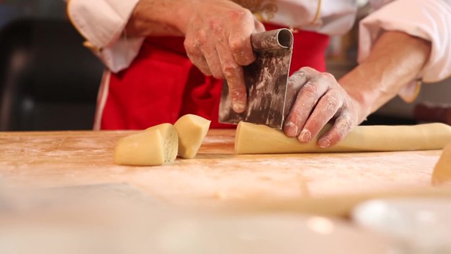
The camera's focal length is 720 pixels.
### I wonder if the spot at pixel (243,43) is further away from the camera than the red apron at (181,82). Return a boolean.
false

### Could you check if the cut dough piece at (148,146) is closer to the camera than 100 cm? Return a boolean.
true

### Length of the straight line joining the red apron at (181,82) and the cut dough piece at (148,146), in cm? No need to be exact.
32 cm

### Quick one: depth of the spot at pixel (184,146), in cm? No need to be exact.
Looks like 90 cm.

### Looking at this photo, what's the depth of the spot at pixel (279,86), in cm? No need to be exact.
It's 92 cm away.

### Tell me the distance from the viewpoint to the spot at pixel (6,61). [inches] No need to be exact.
Estimated at 57 in.

